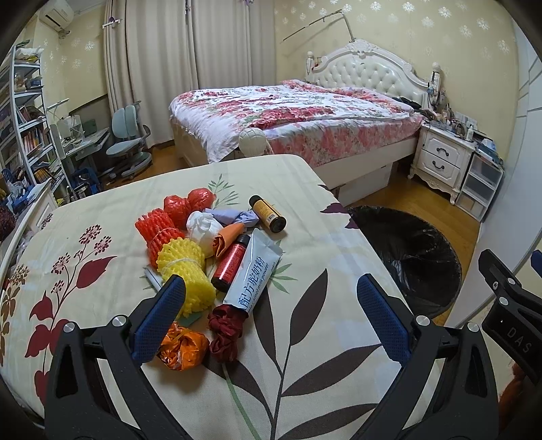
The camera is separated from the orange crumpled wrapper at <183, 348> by 0.133 metres.
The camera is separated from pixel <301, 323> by 0.175 metres.
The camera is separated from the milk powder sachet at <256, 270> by 0.195 metres.
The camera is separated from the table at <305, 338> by 0.163 metres.
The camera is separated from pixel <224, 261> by 0.207 metres.
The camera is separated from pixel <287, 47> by 2.545 metres.
